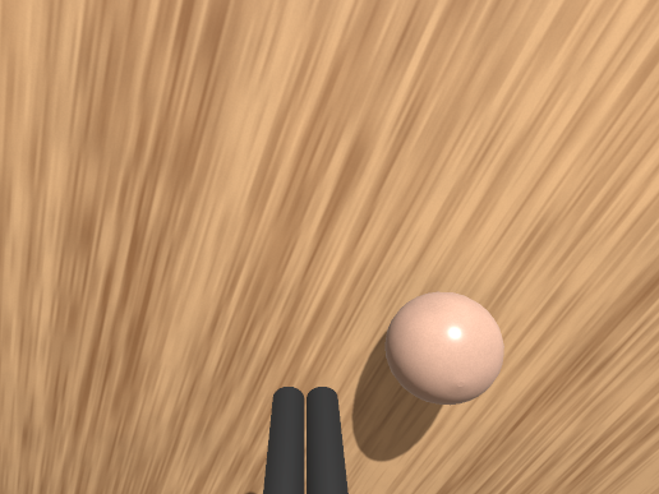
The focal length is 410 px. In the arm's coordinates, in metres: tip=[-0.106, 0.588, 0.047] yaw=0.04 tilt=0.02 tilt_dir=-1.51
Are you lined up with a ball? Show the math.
Ball: at (445, 347)
Going straight down, the gripper lands at: (305, 286)
Error right in the picture: about 0.062 m
Error up in the picture: about -0.004 m
Picture right, in the arm's axes = (cos(yaw), sin(yaw)) = (cos(0.04), sin(0.04)) = (0.999, 0.040)
Picture up, in the arm's axes = (-sin(yaw), cos(yaw)) = (-0.040, 0.999)
Move = error right * picture right + error up * picture up = 0.062 * (0.999, 0.040) + (-0.004) * (-0.040, 0.999) = (0.062, -0.002) m
Target = tip + move = (-0.106, 0.588) + (0.062, -0.002) = (-0.044, 0.586) m
Length of the move = sqrt(0.062^2 + (-0.002)^2) = 0.062 m
Lined up (within 0.02 m)? 0.062 >= 0.02, so no
